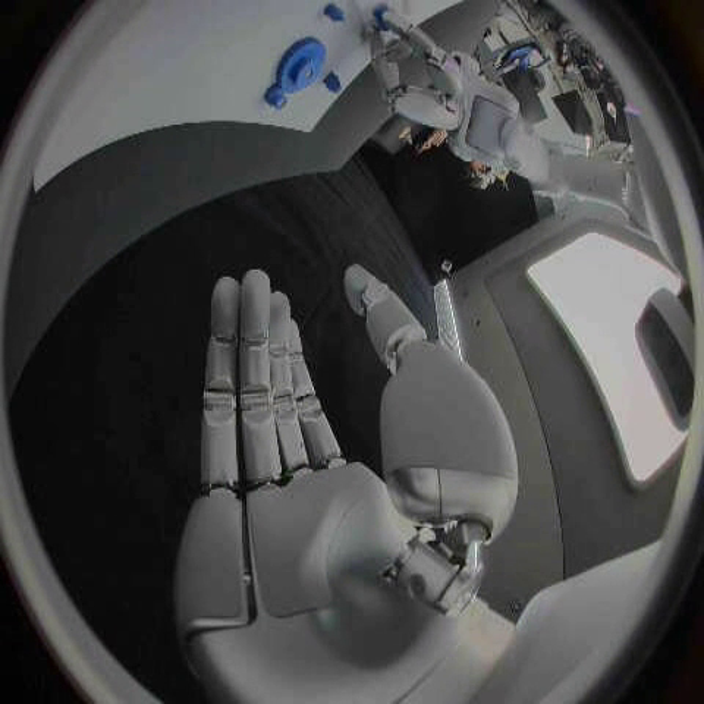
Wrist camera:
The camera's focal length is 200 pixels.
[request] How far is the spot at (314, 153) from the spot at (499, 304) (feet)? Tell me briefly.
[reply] Somewhere around 7.0 feet.
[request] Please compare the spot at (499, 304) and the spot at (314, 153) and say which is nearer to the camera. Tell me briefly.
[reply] The spot at (314, 153), by the look of it.
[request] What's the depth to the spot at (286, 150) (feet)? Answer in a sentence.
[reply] I'd estimate 1.0 feet.
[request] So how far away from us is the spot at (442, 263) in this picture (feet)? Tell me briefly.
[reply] Looks like 7.8 feet.
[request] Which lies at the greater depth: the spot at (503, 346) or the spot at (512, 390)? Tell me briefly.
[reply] The spot at (503, 346), I'd say.
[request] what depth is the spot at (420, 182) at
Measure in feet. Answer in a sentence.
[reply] I'd estimate 6.0 feet.
